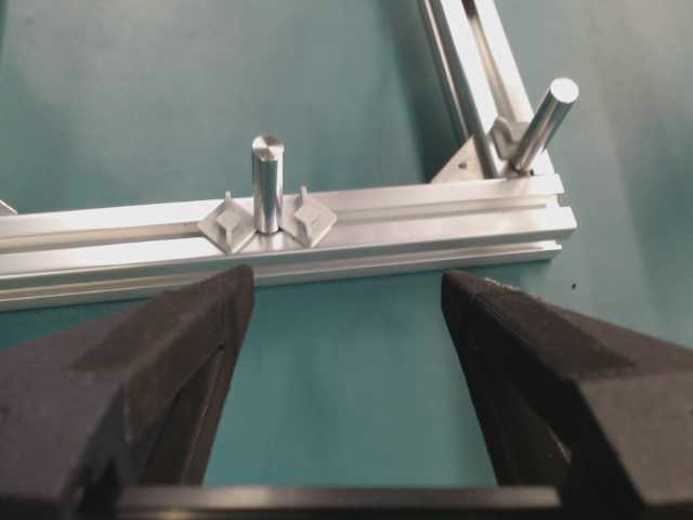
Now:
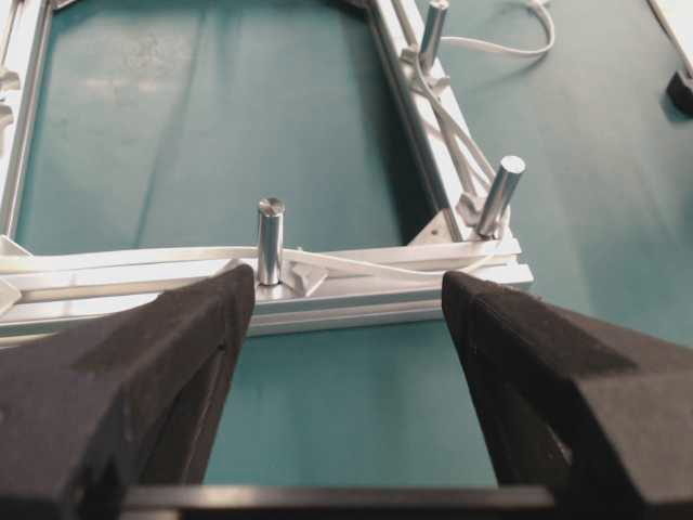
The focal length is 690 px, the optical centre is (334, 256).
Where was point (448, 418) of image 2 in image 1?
hidden
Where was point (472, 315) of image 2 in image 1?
on the gripper
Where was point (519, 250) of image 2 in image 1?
[561, 190]
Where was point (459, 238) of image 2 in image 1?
[492, 174]
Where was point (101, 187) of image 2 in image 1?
[72, 104]
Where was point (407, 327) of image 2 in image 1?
[427, 277]
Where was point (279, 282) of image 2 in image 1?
[280, 229]
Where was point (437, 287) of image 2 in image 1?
[464, 235]
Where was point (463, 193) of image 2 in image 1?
[498, 118]
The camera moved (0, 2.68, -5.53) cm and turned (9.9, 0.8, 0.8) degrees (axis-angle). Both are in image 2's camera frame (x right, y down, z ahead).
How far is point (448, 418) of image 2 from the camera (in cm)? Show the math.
Same point in image 1: hidden, so can't triangulate
Depth ≈ 34.3 cm
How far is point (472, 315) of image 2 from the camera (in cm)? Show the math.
Same point in image 1: it moves with the camera, so can't triangulate
Depth ≈ 13.9 cm
